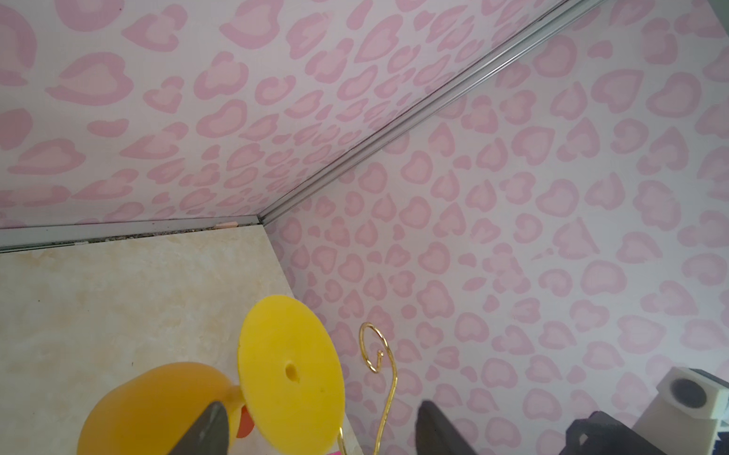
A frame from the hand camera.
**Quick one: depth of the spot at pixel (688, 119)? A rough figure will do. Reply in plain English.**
The spot at pixel (688, 119) sits about 65 centimetres away.

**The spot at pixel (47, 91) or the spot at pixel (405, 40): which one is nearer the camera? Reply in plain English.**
the spot at pixel (47, 91)

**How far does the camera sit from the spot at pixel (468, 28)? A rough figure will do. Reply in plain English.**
Its depth is about 56 centimetres.

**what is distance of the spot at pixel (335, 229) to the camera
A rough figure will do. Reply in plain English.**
It's roughly 83 centimetres from the lens.

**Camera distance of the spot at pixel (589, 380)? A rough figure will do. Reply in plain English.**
The spot at pixel (589, 380) sits about 71 centimetres away.

